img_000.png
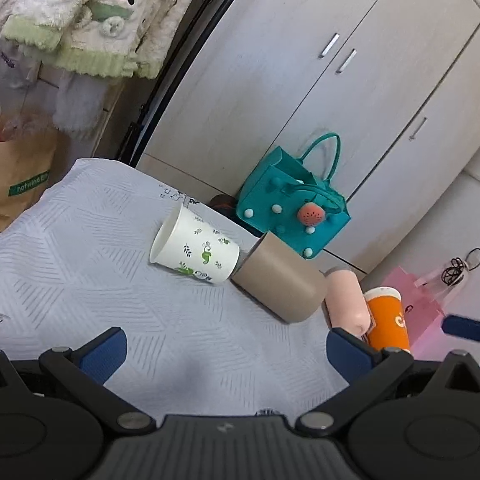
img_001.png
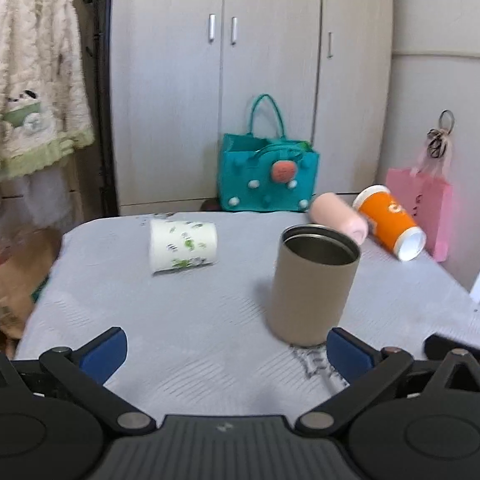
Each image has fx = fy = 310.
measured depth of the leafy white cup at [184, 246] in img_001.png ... 374 mm
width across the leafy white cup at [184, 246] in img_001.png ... 85 mm
